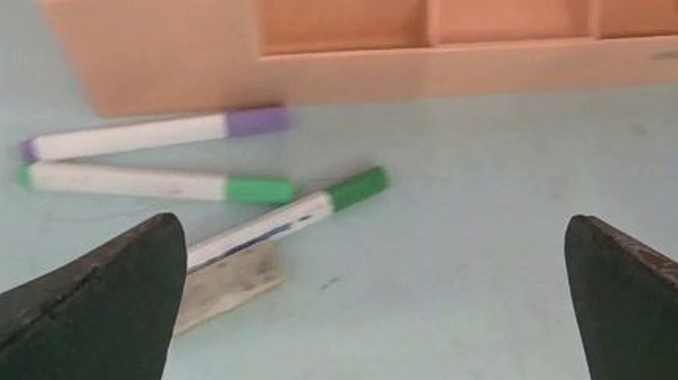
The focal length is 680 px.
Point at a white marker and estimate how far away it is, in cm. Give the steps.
Location: (108, 139)
Edge pixels: (21, 151), (288, 117)
Size in pixels = √((288 - 21)² + (151 - 117)²) = 269 px
True size ≈ 12.2 cm
Distance = focal length × true size / size in pixels = 680 × 12.2 / 269 = 30.8 cm
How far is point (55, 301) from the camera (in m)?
0.097
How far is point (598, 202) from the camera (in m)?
0.330
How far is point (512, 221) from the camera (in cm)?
32.1
